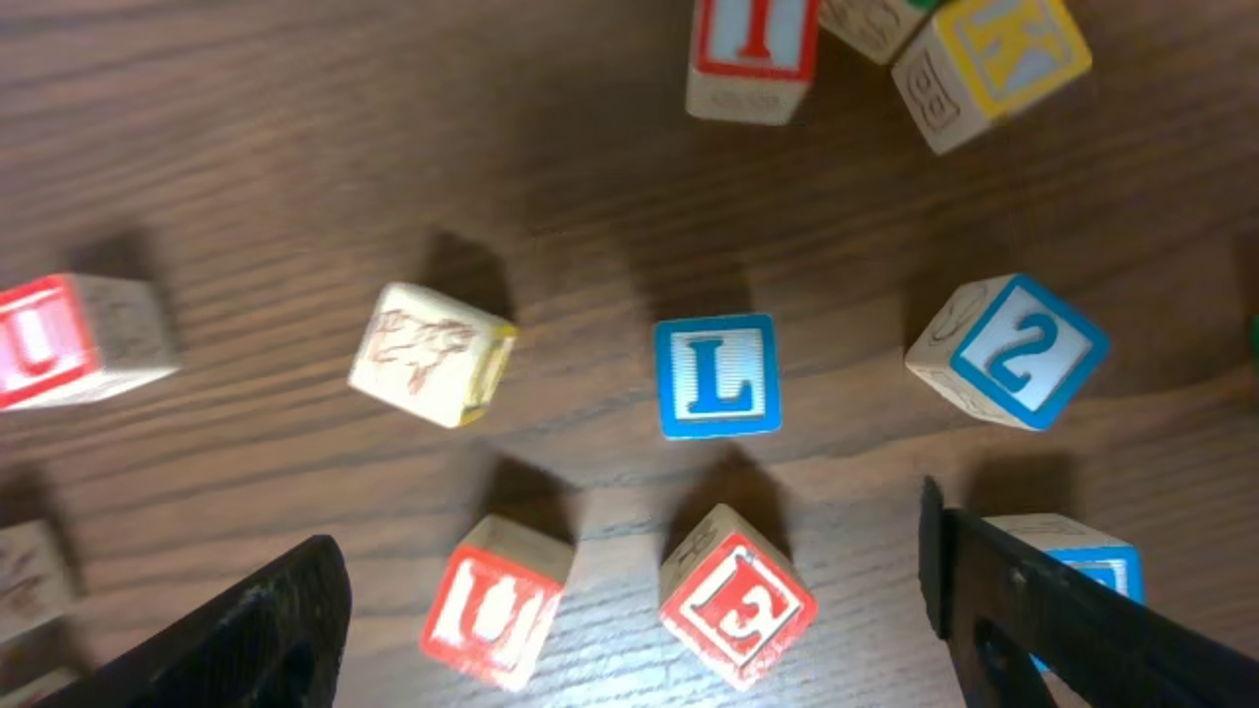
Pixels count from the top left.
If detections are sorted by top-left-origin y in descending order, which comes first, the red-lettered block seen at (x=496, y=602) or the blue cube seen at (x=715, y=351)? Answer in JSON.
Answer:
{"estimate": "the red-lettered block"}
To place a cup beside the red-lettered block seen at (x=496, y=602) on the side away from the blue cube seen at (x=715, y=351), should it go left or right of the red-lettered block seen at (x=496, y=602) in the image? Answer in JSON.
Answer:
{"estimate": "left"}
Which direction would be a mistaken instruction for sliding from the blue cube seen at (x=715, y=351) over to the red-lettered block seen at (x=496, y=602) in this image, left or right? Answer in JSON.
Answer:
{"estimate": "right"}
